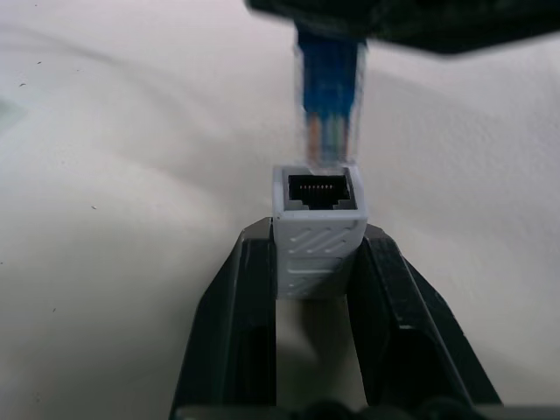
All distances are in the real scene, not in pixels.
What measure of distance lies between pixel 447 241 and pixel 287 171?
2.14 inches

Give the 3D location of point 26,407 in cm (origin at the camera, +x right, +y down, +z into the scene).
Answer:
(-5.6, 4.3, 7.5)

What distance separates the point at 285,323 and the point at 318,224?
0.092ft

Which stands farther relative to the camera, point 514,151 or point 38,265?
point 514,151

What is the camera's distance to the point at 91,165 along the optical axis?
116mm

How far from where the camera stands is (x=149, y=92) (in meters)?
0.142

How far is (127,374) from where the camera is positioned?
80 mm

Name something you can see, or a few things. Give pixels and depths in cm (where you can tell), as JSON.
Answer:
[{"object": "white coupler", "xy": [317, 234], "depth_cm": 7.6}, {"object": "blue cable", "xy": [330, 113]}]

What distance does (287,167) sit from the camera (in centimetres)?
8.6

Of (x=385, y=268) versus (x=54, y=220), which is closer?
(x=385, y=268)

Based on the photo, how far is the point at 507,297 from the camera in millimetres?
91

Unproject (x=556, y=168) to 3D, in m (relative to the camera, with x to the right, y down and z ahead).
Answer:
(0.105, -0.016, 0.128)

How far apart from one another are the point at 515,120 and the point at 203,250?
0.143m

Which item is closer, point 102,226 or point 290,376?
point 290,376

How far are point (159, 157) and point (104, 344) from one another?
6.3 centimetres

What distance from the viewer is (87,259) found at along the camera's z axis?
9.8 cm

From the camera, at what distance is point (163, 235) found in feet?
0.333

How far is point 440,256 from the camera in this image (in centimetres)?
9.7
